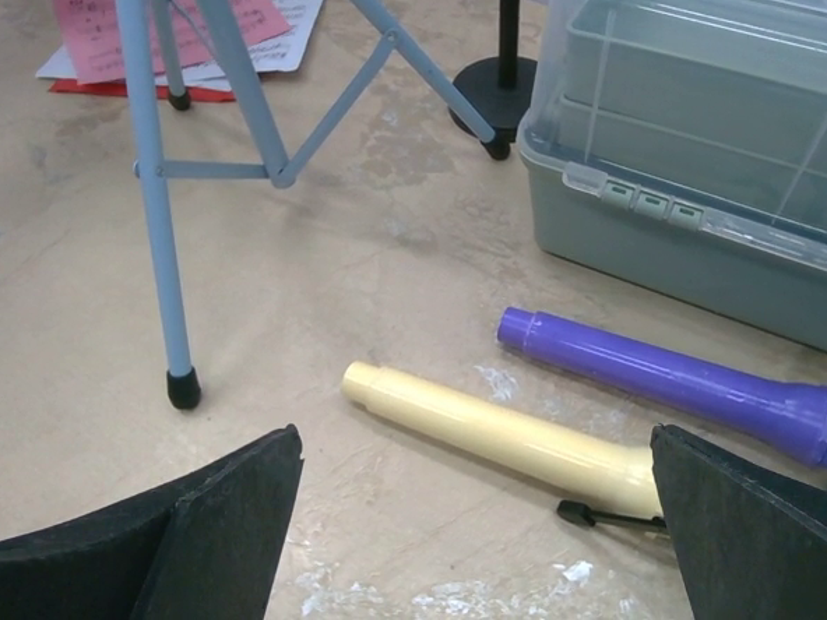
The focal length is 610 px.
Relative to the purple microphone at (805, 418), does the gripper go away from or toward it when sliding slightly left in the camera's view? Return JSON.
Answer:
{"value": "away from"}
Suppose the purple microphone at (805, 418) leans over sideways onto the cream microphone at (598, 469). Which side of the purple microphone at (805, 418) should be propped, right or left, camera's view? Return JSON.
Answer:
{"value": "left"}
